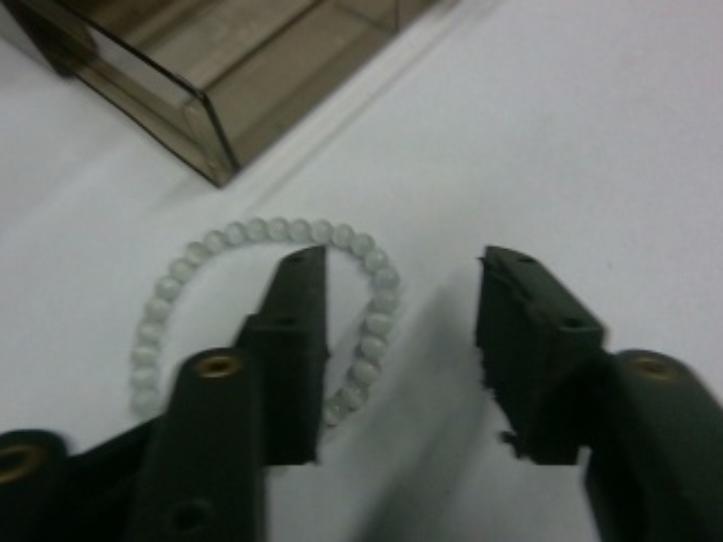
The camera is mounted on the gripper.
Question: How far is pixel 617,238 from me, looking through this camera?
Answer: 0.124 m

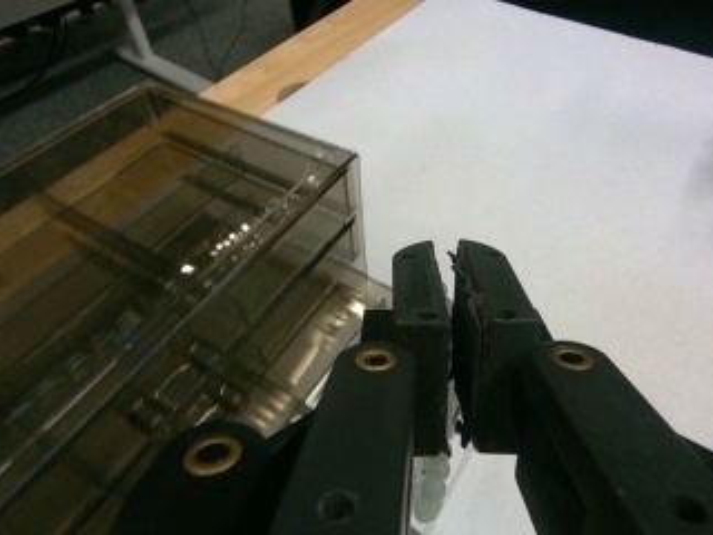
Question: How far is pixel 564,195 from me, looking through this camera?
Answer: 0.339 m

